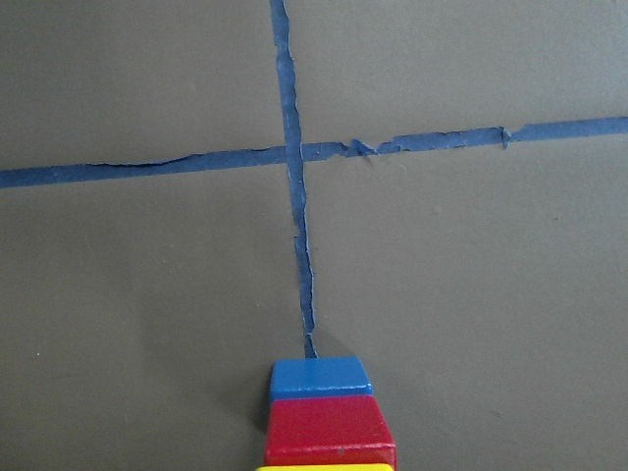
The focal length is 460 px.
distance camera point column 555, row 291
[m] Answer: About 0.276m
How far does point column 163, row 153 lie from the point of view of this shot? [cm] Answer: About 26.1cm
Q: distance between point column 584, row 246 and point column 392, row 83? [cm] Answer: About 15.2cm
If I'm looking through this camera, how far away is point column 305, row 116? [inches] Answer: About 10.4in
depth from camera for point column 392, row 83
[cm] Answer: About 26.8cm
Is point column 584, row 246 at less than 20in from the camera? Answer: Yep
